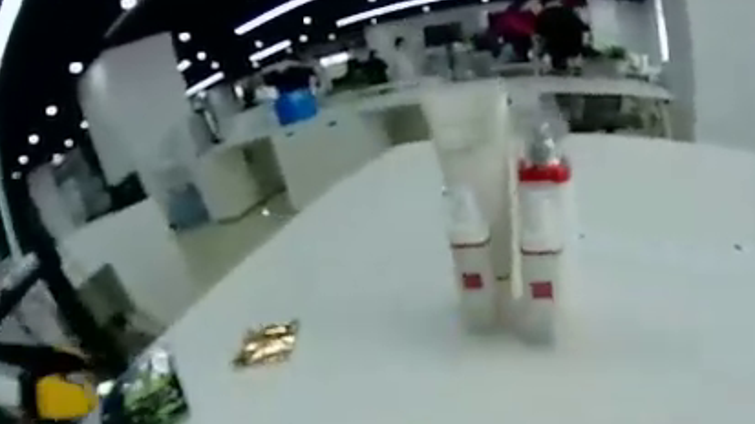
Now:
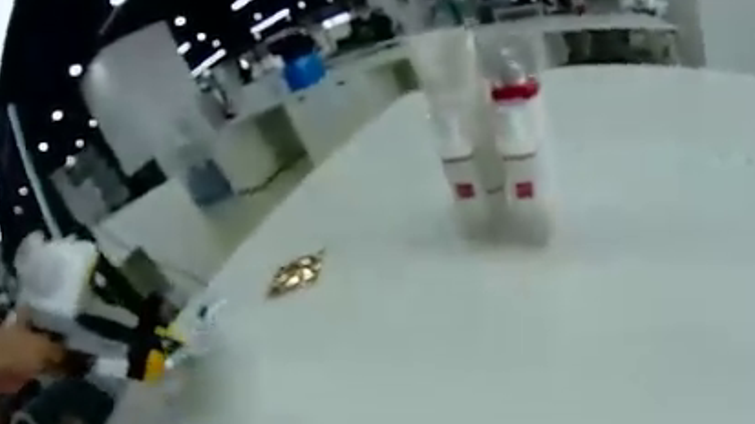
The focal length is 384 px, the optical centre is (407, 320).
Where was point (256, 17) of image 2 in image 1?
[257, 45]
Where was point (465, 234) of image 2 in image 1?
[465, 328]
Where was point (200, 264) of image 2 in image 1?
[166, 296]
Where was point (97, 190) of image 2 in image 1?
[77, 194]
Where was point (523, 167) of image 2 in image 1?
[546, 264]
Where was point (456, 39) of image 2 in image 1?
[481, 101]
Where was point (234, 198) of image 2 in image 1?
[211, 226]
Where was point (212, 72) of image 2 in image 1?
[207, 93]
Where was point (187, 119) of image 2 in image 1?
[173, 139]
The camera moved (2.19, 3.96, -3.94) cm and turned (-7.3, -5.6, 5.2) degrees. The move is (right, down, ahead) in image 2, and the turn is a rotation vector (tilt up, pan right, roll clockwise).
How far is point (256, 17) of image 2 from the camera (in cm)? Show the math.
Match in image 1: (257, 45)
Lens distortion: too large to triangulate
Estimated depth ≈ 381.1 cm
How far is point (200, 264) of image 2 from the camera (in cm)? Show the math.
Match in image 1: (166, 296)
Lens distortion: too large to triangulate
Estimated depth ≈ 183.0 cm
